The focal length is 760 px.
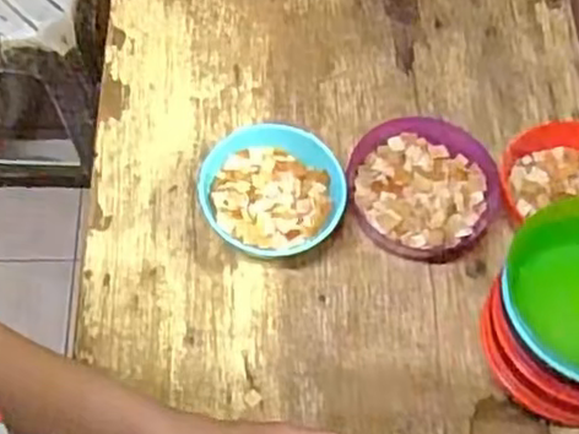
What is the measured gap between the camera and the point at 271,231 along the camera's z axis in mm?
607

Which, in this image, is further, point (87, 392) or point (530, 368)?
point (530, 368)

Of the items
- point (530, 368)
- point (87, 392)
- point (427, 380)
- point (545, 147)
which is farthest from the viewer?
point (545, 147)

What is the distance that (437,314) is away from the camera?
62.3 cm

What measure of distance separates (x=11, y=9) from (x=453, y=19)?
65.6 cm

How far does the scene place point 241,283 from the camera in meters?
0.619

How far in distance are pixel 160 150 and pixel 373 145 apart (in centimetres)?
18.6

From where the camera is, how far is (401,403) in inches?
23.23

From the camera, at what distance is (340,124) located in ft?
2.295

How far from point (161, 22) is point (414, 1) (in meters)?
0.251

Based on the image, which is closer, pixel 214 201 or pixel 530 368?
pixel 530 368

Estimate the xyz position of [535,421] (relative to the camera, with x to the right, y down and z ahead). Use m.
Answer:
(0.177, 0.149, 0.595)

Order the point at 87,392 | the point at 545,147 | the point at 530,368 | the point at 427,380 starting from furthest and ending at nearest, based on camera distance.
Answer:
the point at 545,147, the point at 427,380, the point at 530,368, the point at 87,392

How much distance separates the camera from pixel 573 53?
739mm

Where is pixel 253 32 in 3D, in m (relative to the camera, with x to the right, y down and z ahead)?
(-0.035, -0.180, 0.727)

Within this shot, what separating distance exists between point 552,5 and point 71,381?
23.40 inches

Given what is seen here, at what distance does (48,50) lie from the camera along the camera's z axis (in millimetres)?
1067

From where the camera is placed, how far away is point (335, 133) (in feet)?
2.290

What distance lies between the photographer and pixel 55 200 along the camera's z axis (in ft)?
5.272

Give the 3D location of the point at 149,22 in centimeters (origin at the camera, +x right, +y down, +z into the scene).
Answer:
(-13.7, -19.1, 72.1)

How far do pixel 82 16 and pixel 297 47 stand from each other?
545mm

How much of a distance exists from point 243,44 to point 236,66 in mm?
29

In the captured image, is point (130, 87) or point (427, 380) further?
point (130, 87)
